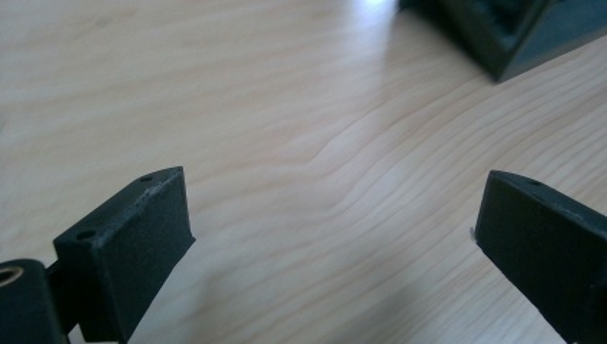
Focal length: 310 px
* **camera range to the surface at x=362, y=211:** 5.2 inches
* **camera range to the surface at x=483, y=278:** 4.7 inches
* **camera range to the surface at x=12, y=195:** 4.9 inches
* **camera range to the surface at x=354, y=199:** 5.3 inches
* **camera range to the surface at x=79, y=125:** 5.8 inches
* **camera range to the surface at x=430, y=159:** 5.9 inches
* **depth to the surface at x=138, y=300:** 2.6 inches
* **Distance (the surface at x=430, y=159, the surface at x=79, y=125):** 6.7 inches
